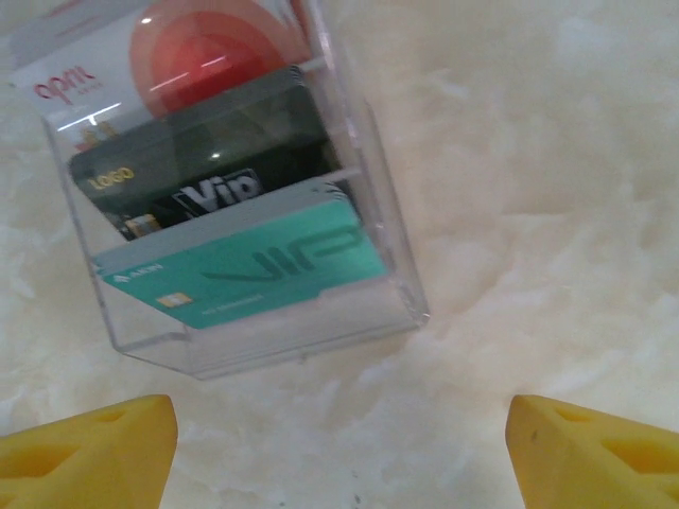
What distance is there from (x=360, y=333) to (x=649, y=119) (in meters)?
0.13

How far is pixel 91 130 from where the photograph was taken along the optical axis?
0.14 m

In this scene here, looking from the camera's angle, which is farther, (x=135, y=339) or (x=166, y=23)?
(x=135, y=339)

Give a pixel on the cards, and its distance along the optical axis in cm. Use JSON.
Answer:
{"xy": [233, 192], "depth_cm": 14.0}

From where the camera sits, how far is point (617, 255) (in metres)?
0.15

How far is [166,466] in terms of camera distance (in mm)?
89

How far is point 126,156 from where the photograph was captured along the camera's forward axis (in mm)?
132

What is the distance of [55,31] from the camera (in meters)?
0.12

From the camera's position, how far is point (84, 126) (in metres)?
0.14

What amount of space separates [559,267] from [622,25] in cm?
9.3

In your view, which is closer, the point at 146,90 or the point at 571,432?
the point at 571,432

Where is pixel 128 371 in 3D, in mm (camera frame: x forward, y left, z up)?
(196, 100, -53)

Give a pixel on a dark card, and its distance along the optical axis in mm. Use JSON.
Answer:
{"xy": [202, 175], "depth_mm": 136}

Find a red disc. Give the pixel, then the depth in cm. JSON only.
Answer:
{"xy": [159, 64], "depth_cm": 12.4}

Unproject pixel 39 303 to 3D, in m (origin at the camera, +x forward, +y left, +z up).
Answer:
(0.213, 0.155, -0.023)

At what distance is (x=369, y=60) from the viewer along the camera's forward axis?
178 mm

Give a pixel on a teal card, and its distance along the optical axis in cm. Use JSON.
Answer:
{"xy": [255, 270], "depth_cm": 14.3}

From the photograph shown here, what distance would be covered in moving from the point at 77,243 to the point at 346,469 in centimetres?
17.0

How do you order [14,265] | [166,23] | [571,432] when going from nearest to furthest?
[571,432], [166,23], [14,265]

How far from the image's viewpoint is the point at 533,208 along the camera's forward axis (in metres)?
0.16

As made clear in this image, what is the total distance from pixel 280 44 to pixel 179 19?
2.8 cm
